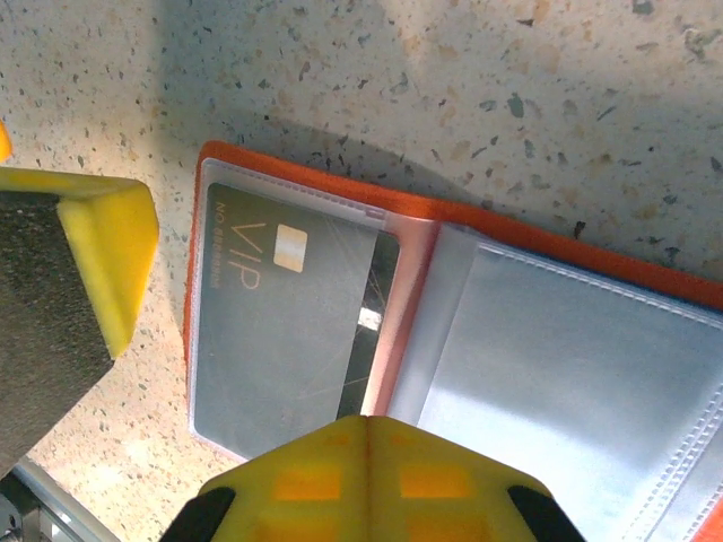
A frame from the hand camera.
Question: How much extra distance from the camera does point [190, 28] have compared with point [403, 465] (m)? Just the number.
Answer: 0.056

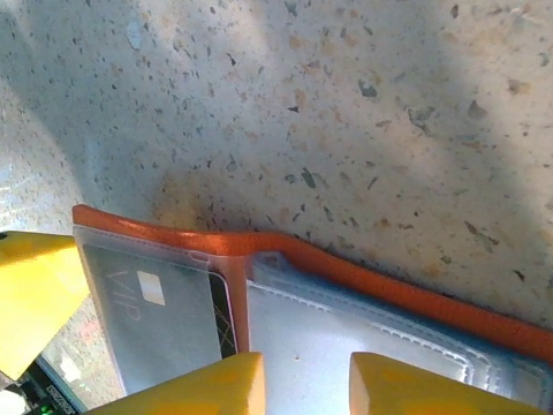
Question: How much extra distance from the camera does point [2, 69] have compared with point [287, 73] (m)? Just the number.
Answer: 0.123

